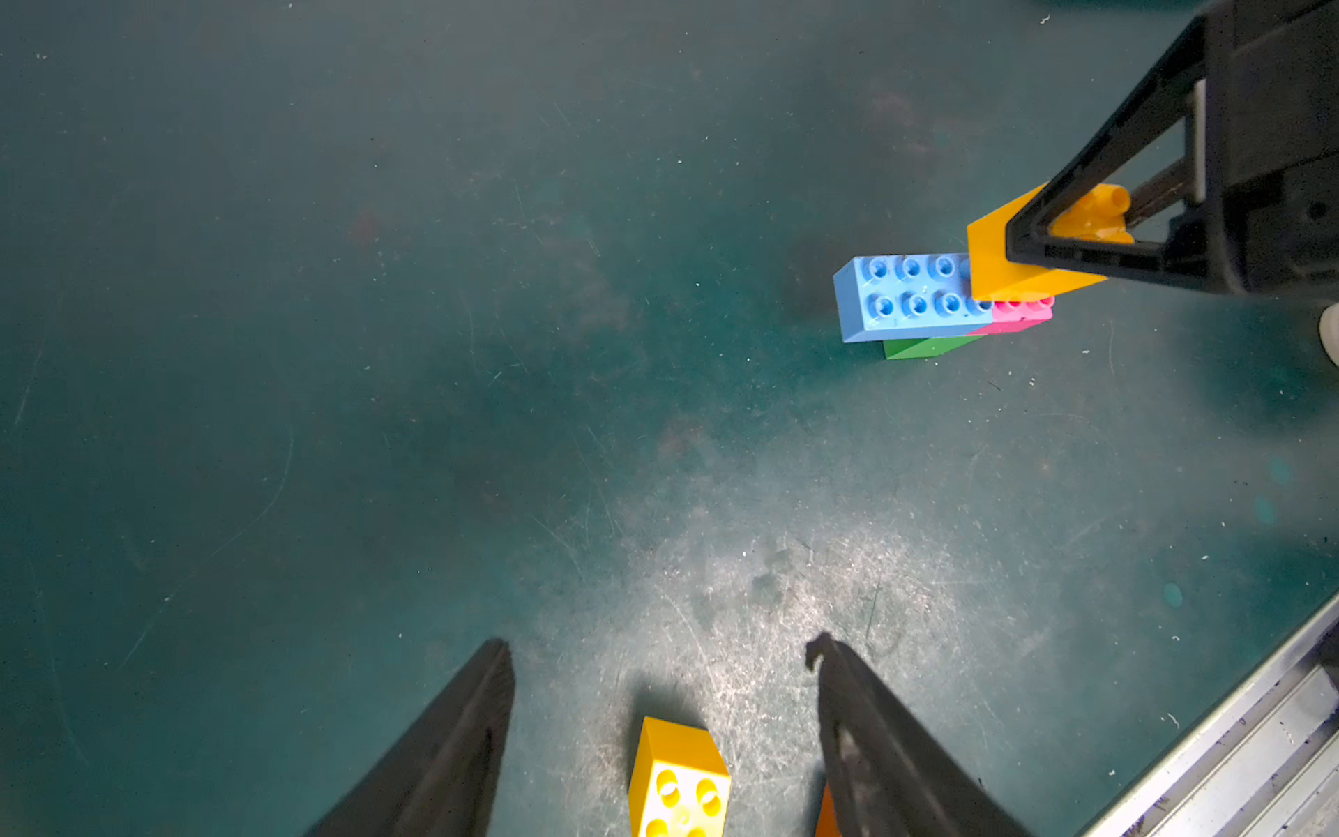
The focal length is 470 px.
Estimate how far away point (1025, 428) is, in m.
0.27
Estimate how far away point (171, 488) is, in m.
0.20
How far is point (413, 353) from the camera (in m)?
0.23
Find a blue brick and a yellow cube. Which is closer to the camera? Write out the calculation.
Blue brick: pixel (899, 294), depth ~ 20.2 cm
Yellow cube: pixel (681, 777), depth ~ 17.6 cm
Compare the depths: 17.6 < 20.2
Answer: yellow cube
